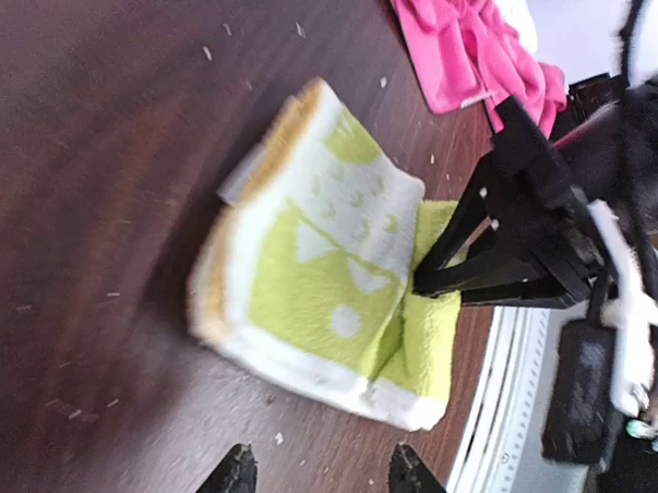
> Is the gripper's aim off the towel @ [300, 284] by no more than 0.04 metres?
Yes
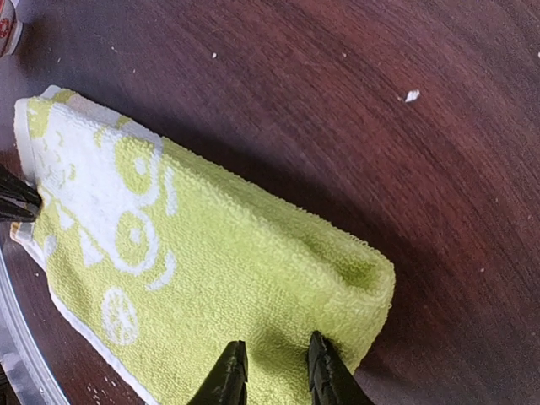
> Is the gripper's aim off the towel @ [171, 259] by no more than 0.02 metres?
No
